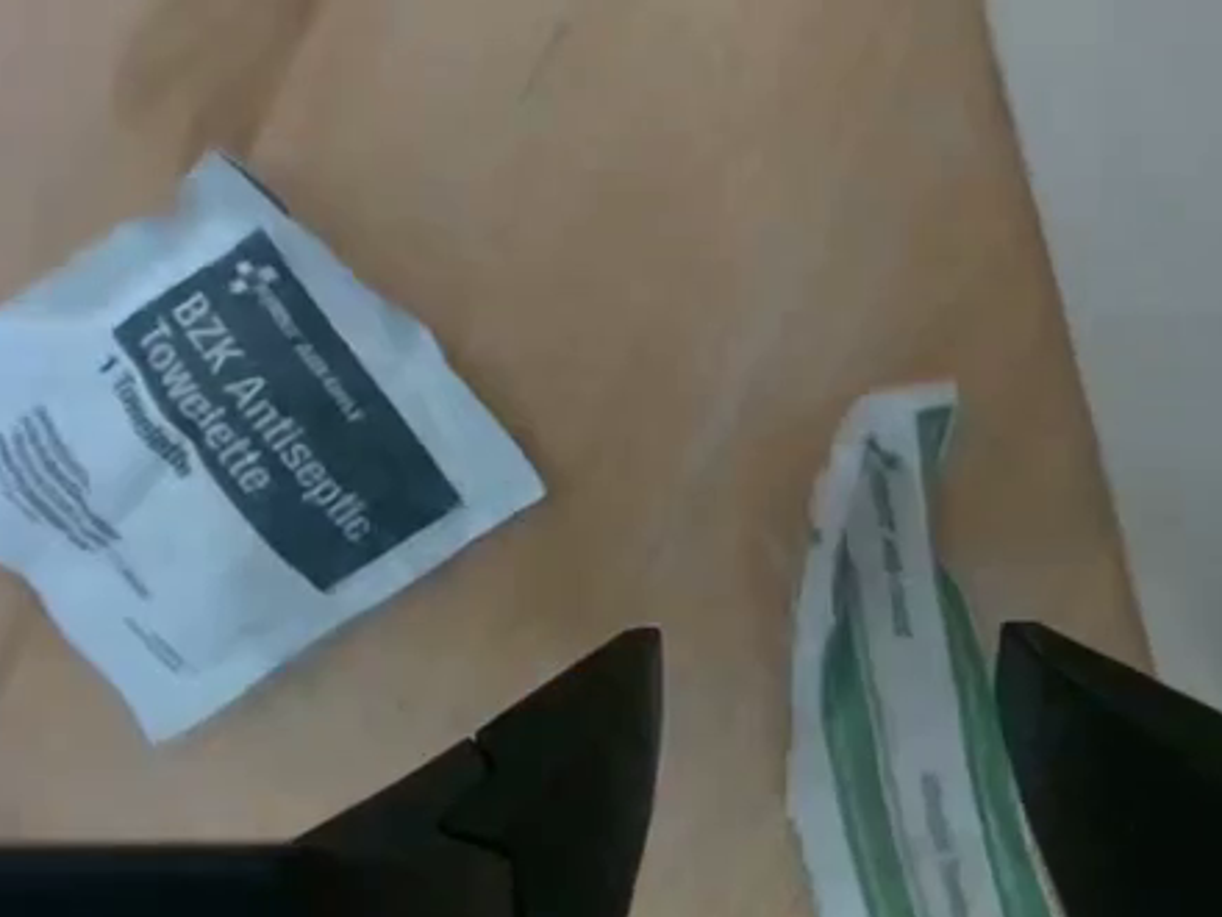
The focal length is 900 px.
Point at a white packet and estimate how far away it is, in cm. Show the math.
Position in the image: (195, 432)
Endpoints: (22, 573), (397, 309)
Apparent size = sqrt((397 - 22)^2 + (573 - 309)^2) = 459 px
True size: about 5.1 cm
Depth = focal length * true size / apparent size = 900 * 5.1 / 459 = 10.0 cm
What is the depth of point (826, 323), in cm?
10.9
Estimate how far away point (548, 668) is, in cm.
11.3
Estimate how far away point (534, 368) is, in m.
0.10
